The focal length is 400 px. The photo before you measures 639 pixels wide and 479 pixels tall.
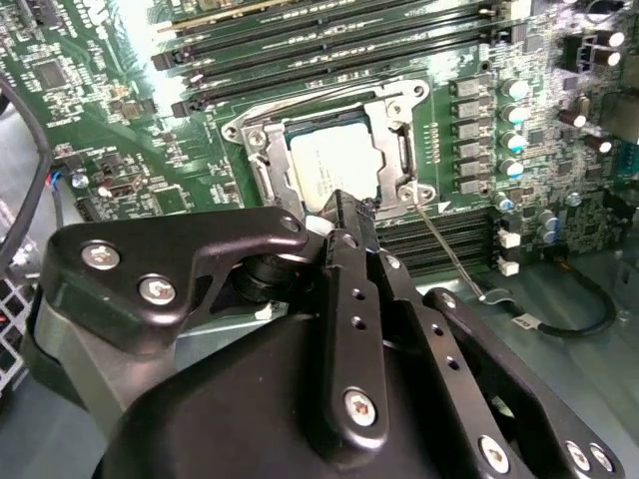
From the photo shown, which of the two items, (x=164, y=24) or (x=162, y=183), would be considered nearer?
(x=164, y=24)

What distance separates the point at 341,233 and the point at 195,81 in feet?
0.359

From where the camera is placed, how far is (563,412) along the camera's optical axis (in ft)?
0.295

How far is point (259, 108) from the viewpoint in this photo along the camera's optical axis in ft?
0.629

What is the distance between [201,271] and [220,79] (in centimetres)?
12.7

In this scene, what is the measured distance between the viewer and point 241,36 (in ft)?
0.571

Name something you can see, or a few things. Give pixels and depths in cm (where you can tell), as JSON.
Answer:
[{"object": "thin wire locking lever", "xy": [449, 254]}, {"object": "cpu cover", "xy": [398, 150], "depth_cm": 19.9}]

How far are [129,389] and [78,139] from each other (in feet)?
0.596

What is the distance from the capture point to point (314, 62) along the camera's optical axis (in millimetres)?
181

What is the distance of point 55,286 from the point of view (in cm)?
6.5

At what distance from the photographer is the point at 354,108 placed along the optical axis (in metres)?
0.189

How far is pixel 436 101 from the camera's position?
7.59 inches

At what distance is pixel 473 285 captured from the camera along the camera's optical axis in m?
0.241

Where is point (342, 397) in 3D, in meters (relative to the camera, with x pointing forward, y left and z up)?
(0.063, -0.004, -0.026)

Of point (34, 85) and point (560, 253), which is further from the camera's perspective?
point (560, 253)

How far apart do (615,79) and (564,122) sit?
0.028m

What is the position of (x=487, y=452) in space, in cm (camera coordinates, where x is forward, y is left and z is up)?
(6.5, -2.8, -3.6)

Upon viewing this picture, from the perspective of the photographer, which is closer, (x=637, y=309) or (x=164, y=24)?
(x=164, y=24)
